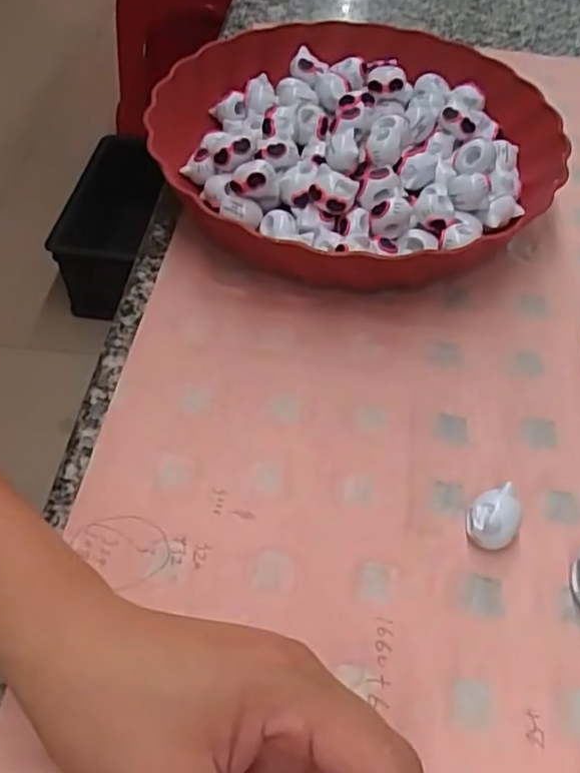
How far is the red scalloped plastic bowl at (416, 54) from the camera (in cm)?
43.9
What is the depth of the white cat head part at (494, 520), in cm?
29.1
